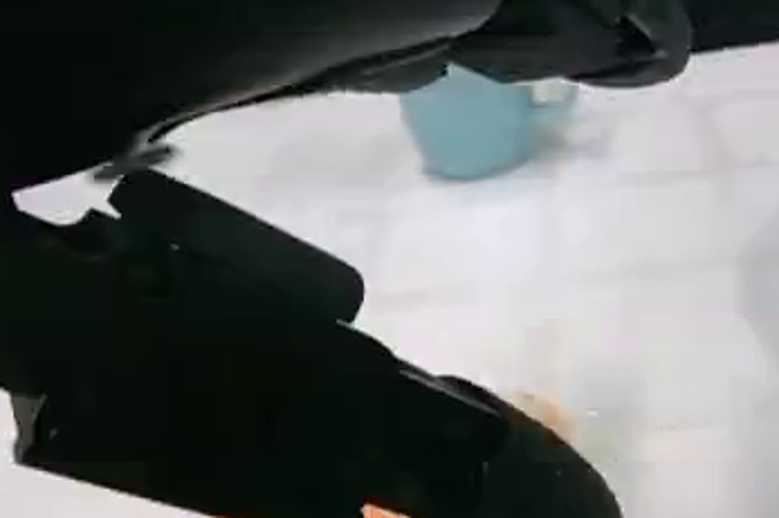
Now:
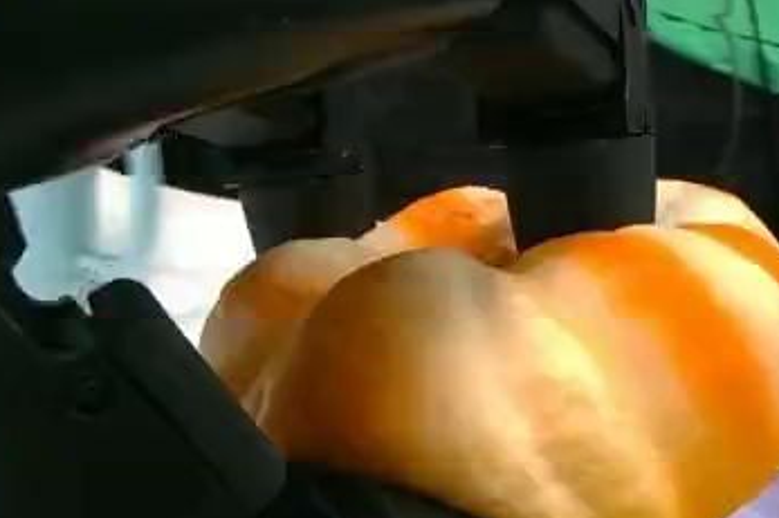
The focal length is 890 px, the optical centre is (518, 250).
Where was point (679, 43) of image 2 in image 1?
out of view
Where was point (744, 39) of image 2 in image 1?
out of view
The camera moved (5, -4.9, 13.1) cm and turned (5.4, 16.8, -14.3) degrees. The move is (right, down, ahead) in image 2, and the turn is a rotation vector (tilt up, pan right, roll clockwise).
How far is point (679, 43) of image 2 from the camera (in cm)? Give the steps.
Same point in image 1: out of view, so can't triangulate
Estimated depth ≈ 69.1 cm
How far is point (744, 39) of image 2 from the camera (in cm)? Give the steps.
Same point in image 1: out of view, so can't triangulate
Estimated depth ≈ 70.5 cm
